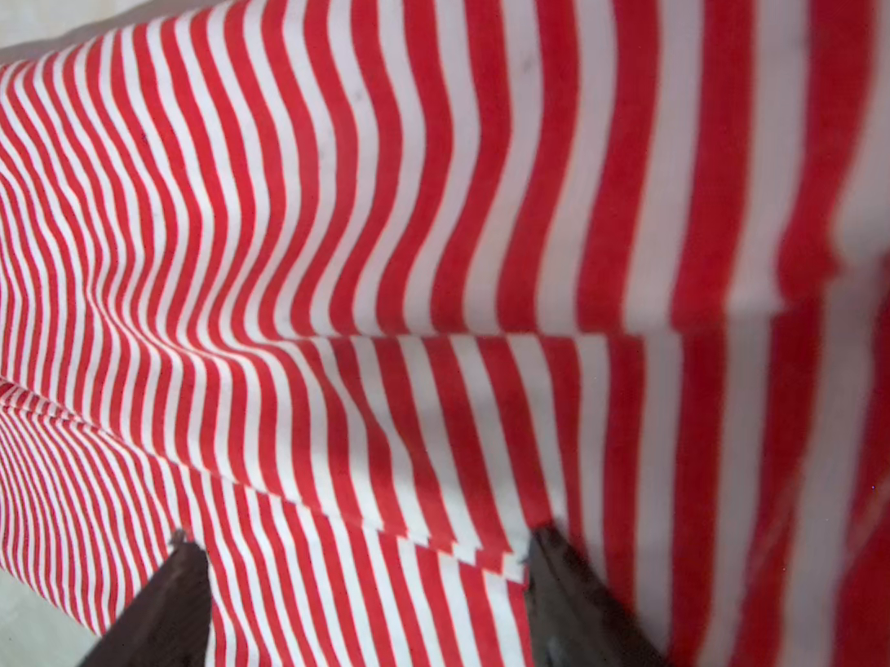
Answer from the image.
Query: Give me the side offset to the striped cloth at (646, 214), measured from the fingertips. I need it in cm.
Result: Roughly 3.7 centimeters to the right.
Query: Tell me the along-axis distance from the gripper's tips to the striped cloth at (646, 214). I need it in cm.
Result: Around 0.8 centimeters to go.
